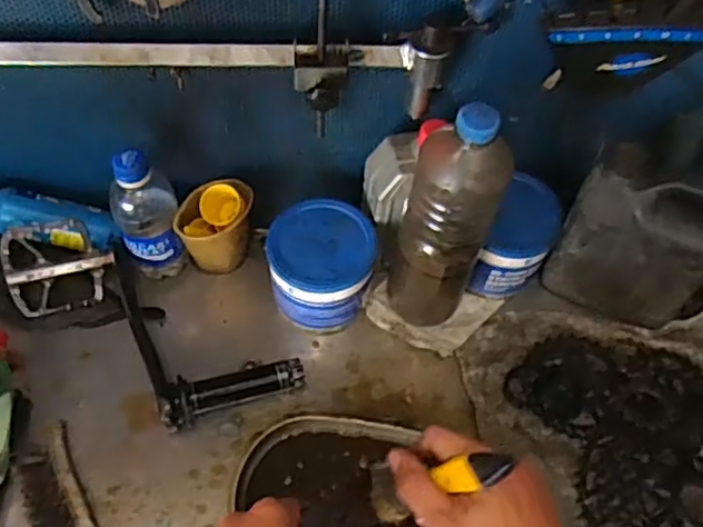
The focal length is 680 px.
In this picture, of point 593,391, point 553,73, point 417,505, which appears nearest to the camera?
point 417,505

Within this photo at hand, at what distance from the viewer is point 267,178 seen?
69.1 centimetres

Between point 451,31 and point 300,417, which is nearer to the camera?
point 451,31

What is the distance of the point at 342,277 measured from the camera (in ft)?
2.059

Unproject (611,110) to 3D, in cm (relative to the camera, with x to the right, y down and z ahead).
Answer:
(24.3, -14.3, 64.7)

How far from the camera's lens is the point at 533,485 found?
428mm

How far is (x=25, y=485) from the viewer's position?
0.574 m

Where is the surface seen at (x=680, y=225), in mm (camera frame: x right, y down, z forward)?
(279, -33, 590)

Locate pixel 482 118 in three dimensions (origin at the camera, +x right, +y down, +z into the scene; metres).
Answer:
(0.092, -0.103, 0.486)

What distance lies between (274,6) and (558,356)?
426 mm

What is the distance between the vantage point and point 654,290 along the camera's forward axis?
2.143 feet

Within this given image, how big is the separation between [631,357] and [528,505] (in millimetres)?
316

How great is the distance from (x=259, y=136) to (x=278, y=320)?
7.59 inches

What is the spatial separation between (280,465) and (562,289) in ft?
1.102

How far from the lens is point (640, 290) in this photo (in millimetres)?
651

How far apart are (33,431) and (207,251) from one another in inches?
9.26

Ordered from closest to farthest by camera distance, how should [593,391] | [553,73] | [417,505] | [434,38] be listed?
1. [417,505]
2. [434,38]
3. [553,73]
4. [593,391]

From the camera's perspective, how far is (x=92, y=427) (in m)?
0.632

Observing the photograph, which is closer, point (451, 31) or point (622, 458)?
point (451, 31)

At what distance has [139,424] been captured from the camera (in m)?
0.635

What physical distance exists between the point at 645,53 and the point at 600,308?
257mm

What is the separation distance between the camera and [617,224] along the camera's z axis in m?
0.608

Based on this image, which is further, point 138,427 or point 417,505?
point 138,427
